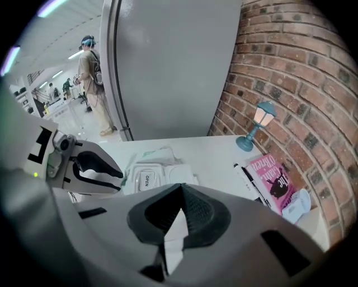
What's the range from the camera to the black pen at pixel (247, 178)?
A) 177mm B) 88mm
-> A
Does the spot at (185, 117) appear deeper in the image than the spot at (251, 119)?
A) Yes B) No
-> A
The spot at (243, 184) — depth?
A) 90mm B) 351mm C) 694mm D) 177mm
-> D
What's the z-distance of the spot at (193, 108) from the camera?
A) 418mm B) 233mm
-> A
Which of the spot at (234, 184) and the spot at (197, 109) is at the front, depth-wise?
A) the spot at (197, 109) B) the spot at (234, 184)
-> B
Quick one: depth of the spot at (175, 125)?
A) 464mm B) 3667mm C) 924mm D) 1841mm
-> A
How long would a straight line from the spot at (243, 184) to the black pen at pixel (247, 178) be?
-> 18mm.
